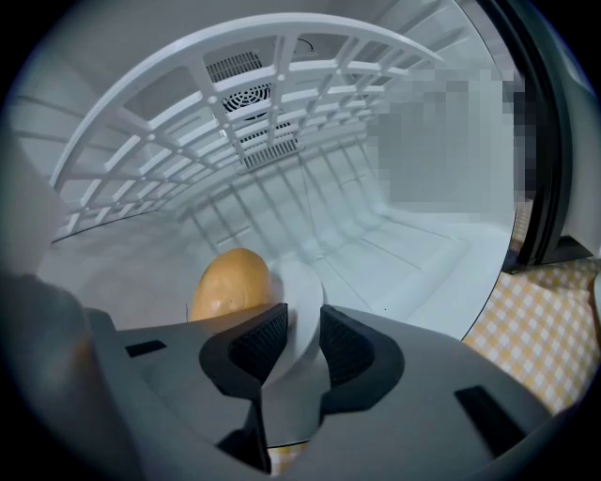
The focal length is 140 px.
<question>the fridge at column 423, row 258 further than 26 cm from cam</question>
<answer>No</answer>
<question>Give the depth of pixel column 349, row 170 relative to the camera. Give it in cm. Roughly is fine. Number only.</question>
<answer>22</answer>
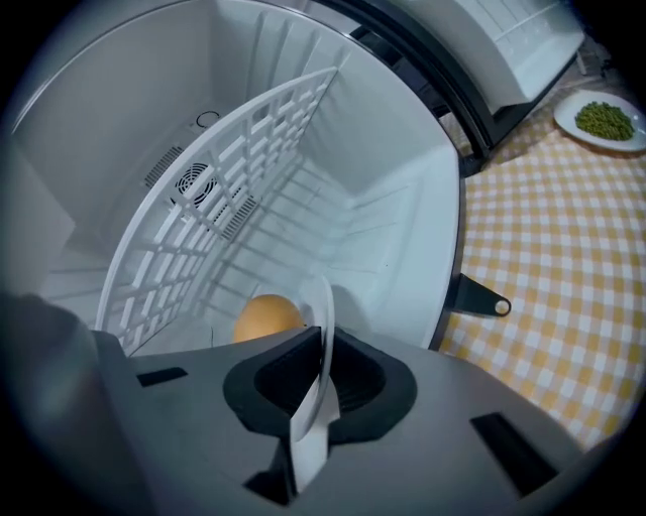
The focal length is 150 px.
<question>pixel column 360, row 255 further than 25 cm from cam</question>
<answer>No</answer>
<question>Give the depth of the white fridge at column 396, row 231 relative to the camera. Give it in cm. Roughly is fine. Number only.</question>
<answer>16</answer>
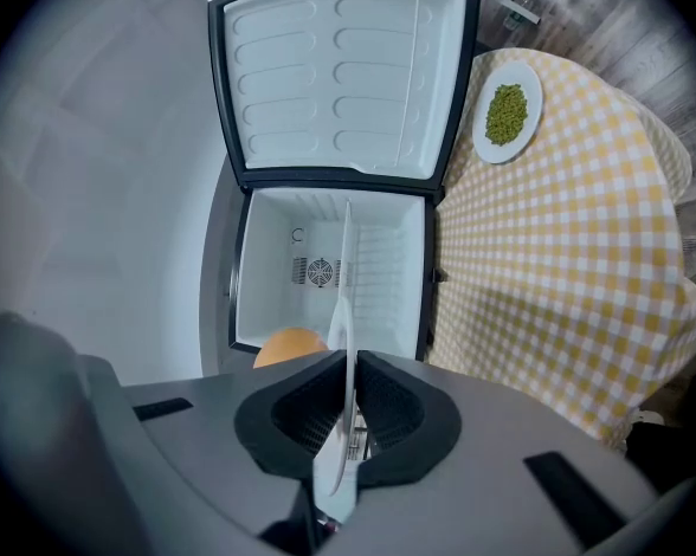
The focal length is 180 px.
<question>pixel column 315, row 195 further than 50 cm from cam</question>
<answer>No</answer>
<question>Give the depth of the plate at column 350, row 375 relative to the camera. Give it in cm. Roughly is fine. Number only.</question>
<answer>10</answer>
